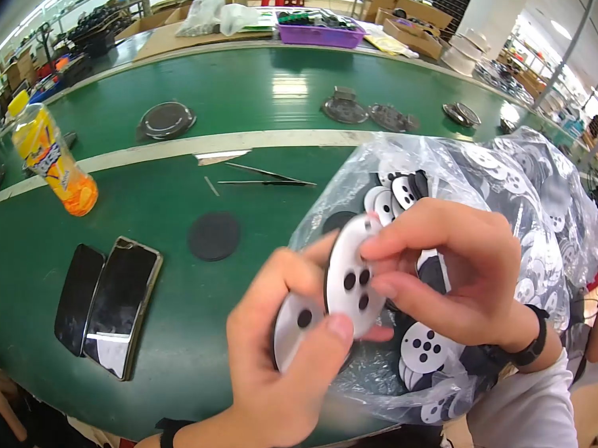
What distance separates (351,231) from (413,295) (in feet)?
0.141

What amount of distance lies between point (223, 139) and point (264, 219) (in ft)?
0.541

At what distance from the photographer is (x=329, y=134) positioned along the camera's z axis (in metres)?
0.375

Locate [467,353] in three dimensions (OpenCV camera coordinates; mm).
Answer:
(171, 135, 181)

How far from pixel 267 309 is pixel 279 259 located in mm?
22

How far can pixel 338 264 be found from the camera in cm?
10.5

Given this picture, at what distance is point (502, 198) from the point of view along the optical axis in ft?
0.905

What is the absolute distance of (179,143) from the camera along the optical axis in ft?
1.122

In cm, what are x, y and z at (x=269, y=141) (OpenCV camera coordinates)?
(-4.7, -12.5, 35.7)

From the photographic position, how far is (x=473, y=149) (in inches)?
12.62

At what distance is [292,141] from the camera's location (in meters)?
0.359

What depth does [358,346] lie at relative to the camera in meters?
0.228

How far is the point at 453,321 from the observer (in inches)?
3.81

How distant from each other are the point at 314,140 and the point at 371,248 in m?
0.296

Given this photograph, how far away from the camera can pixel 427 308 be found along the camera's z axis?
0.099 meters

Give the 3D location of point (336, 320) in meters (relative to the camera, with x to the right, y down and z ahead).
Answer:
(0.016, 0.041, 0.097)
